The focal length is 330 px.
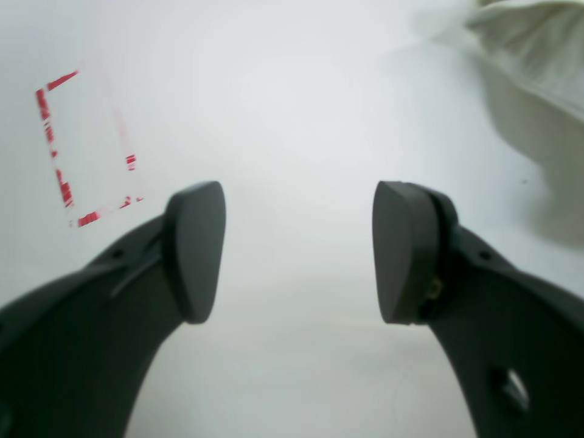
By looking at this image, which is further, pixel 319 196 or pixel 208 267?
pixel 319 196

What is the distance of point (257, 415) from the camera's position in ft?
0.782

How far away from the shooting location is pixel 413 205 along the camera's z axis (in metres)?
0.083

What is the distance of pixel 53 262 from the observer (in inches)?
12.63

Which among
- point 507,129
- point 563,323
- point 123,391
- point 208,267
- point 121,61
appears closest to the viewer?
point 563,323

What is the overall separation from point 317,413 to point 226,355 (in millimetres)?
79

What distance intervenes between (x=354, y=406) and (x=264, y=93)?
243 mm

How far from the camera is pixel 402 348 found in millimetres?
217

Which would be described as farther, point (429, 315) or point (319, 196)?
point (319, 196)

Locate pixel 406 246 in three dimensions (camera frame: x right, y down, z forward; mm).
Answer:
(29, 7, 83)

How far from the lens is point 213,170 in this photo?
0.278m

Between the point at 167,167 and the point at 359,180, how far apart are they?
167 millimetres

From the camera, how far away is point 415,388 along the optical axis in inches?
8.28

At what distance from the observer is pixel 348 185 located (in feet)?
0.792

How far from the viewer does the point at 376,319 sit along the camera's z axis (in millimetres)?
223

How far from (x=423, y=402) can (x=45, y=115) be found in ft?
1.409

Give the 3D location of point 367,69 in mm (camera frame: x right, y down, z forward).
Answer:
(58, -114, 249)

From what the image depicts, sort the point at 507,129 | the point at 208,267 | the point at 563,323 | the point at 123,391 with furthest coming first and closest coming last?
the point at 507,129
the point at 208,267
the point at 123,391
the point at 563,323

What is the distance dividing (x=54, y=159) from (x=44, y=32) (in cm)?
15.0

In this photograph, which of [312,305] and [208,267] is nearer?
[208,267]

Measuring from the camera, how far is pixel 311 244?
9.57 inches

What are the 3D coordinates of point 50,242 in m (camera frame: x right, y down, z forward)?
(-0.231, 0.023, 0.326)

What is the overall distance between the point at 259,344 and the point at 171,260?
0.182m
